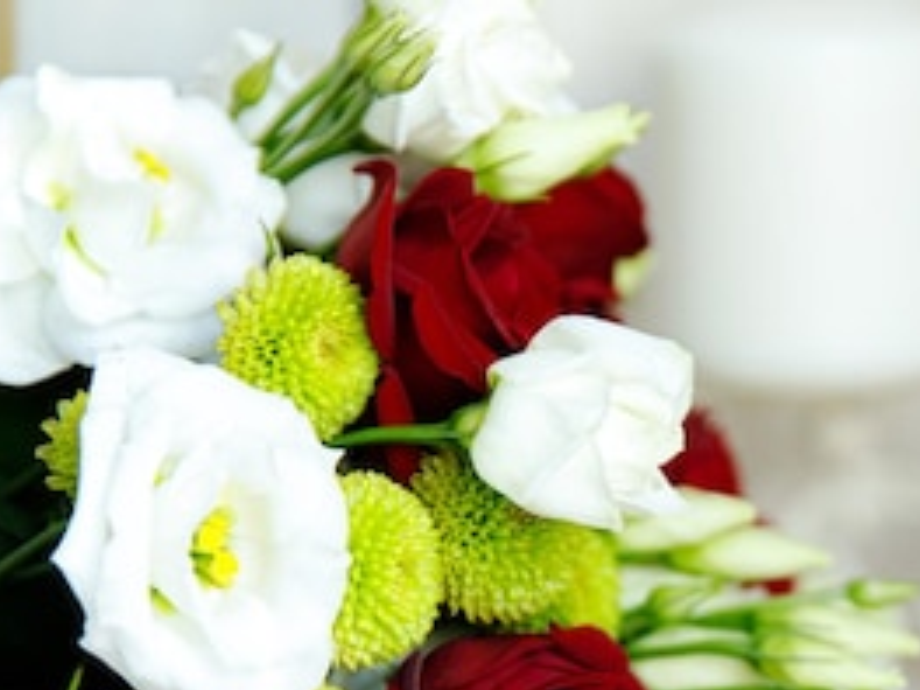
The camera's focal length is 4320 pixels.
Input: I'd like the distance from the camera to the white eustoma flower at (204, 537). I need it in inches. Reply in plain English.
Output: 23.3 inches, roughly.
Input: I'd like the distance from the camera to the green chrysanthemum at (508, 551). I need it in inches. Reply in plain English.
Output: 24.4 inches, roughly.
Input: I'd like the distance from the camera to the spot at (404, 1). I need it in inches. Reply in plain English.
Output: 24.9 inches, roughly.
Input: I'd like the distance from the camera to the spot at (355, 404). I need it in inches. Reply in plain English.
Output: 24.2 inches, roughly.
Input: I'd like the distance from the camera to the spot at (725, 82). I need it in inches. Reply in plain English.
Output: 30.6 inches, roughly.
